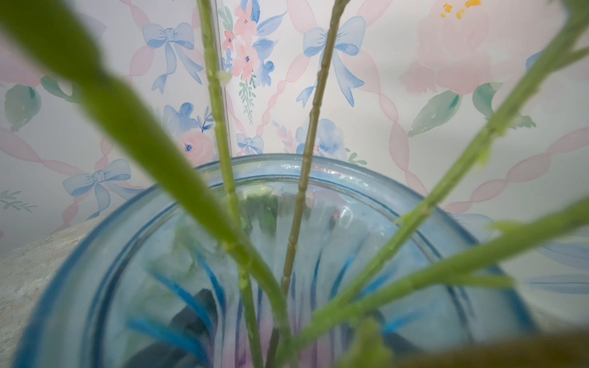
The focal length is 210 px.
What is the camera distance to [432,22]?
13.02 inches

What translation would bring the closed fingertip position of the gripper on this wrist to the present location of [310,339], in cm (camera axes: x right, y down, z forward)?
(2.9, 7.3, 8.0)

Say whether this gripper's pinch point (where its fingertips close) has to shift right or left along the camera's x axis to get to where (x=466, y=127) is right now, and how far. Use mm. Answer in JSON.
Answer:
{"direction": "right", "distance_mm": 314}

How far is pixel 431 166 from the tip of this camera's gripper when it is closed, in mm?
425

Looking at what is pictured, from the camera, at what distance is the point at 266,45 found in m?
0.551

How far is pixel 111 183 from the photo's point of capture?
577mm

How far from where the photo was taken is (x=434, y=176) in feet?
1.291

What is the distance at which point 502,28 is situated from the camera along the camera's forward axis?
0.287m

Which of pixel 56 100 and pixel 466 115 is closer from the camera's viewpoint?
pixel 466 115

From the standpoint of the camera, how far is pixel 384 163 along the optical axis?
1.465ft

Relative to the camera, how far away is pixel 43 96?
43.4cm

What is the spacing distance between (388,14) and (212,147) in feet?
2.071

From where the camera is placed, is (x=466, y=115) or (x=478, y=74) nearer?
(x=478, y=74)

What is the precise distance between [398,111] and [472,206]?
20.9 centimetres

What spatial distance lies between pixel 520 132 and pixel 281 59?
47.8 centimetres

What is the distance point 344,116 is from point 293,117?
0.485ft

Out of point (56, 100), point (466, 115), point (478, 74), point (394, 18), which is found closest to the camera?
point (478, 74)

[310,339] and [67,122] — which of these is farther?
[67,122]

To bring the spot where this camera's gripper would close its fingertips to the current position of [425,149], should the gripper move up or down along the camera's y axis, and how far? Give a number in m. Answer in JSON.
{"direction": "up", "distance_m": 0.112}

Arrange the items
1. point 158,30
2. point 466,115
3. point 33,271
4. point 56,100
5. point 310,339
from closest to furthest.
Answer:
point 310,339 → point 466,115 → point 33,271 → point 56,100 → point 158,30

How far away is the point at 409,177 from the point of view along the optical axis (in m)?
0.423

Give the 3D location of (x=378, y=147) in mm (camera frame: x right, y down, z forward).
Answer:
(216, -72, 446)

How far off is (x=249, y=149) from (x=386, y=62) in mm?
474

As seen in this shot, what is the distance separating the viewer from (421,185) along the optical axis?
1.355ft

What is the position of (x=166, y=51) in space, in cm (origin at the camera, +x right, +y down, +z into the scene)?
(-31.4, -35.0, 58.1)

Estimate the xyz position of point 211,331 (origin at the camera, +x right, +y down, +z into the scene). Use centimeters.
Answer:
(-5.8, 12.1, 18.1)

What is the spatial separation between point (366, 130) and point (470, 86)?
6.74 inches
